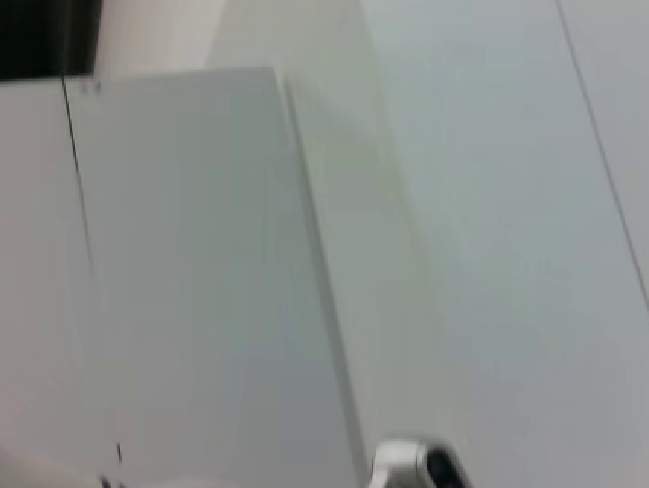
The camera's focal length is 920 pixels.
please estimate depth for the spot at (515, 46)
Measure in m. approx. 0.866 metres
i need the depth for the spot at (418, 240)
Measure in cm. approx. 111.2 centimetres
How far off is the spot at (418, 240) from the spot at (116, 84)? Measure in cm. approx. 72.0 centimetres
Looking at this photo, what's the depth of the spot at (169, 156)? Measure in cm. approx. 153.3 centimetres
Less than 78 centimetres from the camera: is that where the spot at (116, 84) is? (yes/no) no
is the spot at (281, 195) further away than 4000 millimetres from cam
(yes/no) no
